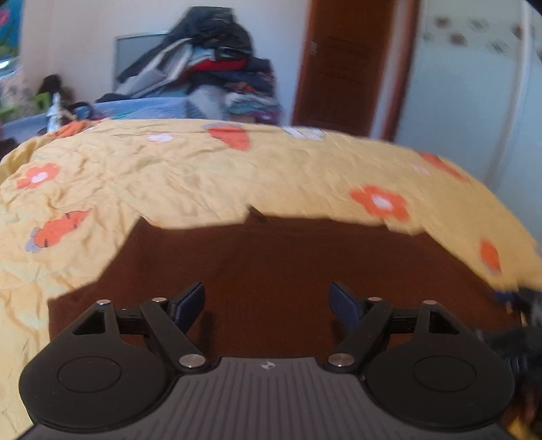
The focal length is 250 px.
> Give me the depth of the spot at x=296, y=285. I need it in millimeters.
208 millimetres
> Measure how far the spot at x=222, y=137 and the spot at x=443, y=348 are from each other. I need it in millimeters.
517 millimetres
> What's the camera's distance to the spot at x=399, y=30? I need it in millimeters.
1751 millimetres
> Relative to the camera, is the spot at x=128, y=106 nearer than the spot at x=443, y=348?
No
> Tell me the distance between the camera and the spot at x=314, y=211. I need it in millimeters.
317 millimetres
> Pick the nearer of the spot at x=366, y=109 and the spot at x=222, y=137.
The spot at x=222, y=137
